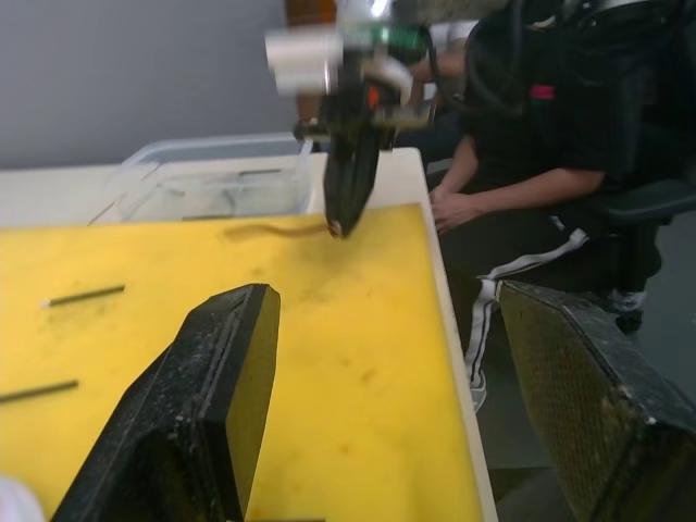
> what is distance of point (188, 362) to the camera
Roughly 6.3 cm.
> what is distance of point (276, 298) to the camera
Roughly 9.7 cm.
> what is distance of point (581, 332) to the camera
Roughly 6.8 cm.
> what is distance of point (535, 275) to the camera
Roughly 91.2 cm.
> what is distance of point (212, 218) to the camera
Roughly 44.4 cm.
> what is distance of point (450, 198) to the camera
Roughly 93.7 cm.
